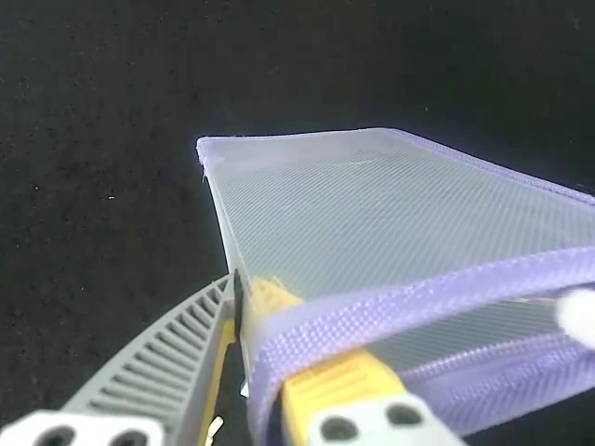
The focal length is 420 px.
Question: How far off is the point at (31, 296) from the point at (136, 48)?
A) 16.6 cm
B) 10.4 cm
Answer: A

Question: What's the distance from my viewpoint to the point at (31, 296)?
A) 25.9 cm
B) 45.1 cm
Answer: A

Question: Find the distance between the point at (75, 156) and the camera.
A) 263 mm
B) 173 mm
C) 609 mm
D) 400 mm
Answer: A

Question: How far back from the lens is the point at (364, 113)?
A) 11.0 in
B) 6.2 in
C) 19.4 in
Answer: A

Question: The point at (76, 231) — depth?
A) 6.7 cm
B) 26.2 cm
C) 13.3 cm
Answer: B

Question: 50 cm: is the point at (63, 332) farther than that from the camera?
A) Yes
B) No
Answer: B

